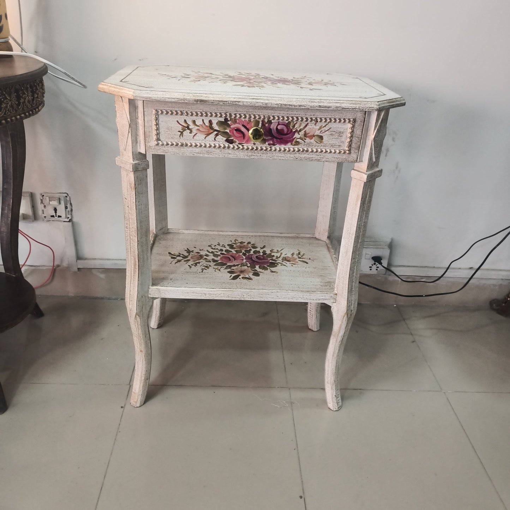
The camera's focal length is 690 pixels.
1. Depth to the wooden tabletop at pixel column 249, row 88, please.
1.37 meters
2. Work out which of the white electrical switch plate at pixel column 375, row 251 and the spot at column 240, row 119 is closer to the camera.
the spot at column 240, row 119
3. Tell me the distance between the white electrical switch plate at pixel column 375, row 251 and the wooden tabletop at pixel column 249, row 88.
0.70 meters
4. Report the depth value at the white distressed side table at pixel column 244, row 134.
1.35 meters
